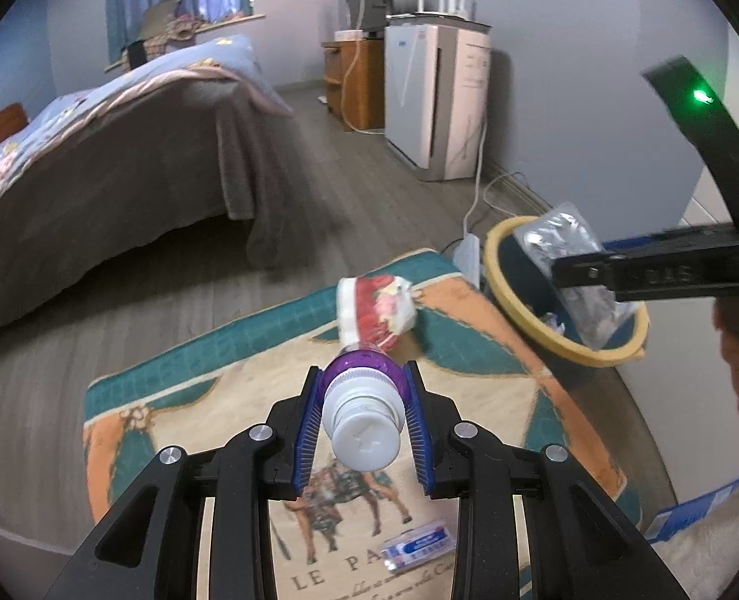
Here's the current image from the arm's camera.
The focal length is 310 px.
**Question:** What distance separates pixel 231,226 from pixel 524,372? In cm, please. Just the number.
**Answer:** 86.7

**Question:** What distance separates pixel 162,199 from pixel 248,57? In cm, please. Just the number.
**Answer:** 48.2

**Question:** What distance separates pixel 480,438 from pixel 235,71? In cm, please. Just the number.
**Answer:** 73.5

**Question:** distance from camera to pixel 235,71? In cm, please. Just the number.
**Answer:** 47.5

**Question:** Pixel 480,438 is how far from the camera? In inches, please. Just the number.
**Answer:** 2.8

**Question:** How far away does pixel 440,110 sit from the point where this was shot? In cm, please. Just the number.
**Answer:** 82.6

